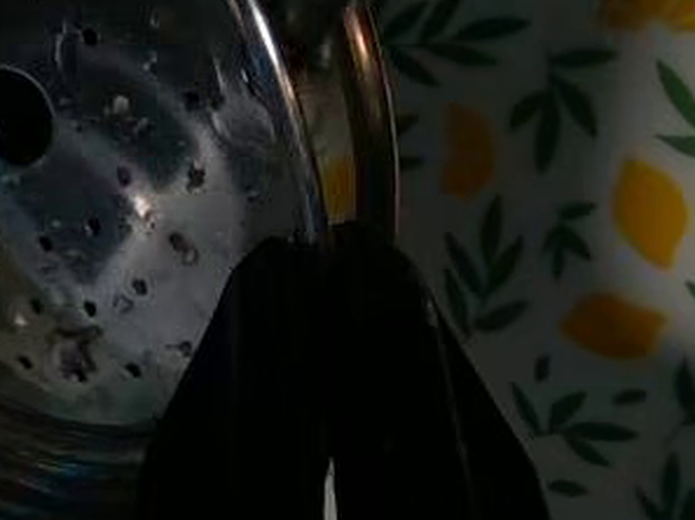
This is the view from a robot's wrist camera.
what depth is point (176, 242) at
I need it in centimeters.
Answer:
about 16.6 centimeters
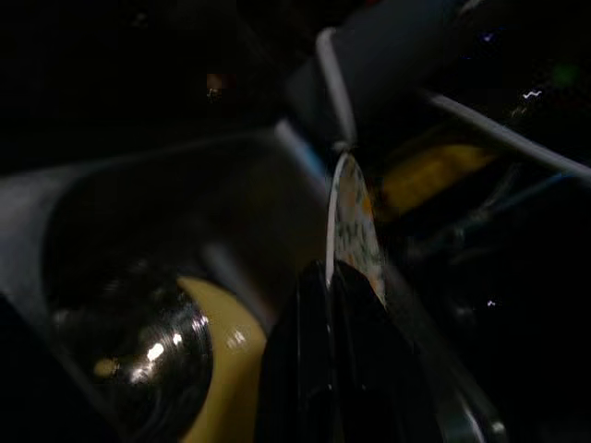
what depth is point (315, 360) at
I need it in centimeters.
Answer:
about 7.4 centimeters
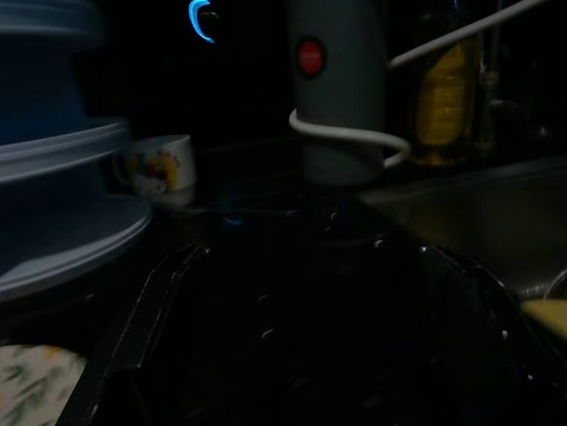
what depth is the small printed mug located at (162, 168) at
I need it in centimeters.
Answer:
about 43.2 centimeters
